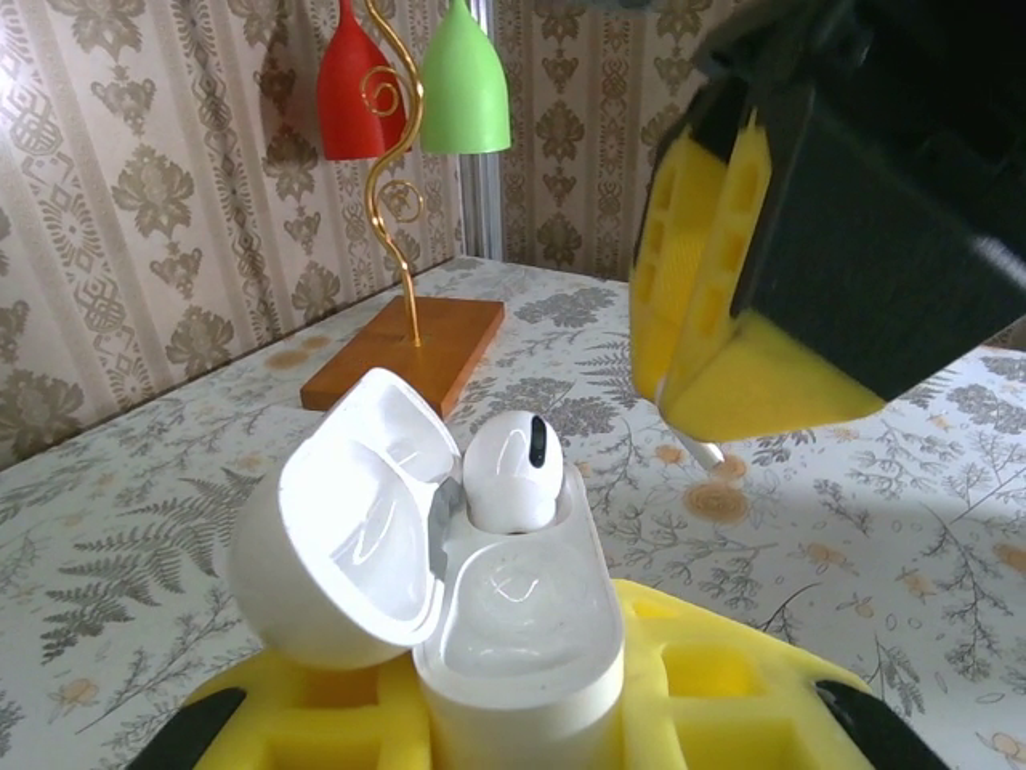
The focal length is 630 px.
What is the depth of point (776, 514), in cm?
38.4
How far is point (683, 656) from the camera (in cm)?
6.7
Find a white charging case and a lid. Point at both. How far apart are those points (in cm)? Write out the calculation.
White charging case: pixel (536, 661), depth ≈ 5.8 cm
Lid: pixel (358, 488), depth ≈ 6.8 cm
Gap across the image ≈ 2.4 cm
Depth gap = 6.8 - 5.8 = 1.0 cm
Total distance = √(gap across the image² + depth gap²) = √(2.4² + 1.0²) = 2.6 cm
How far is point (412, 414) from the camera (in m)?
0.100
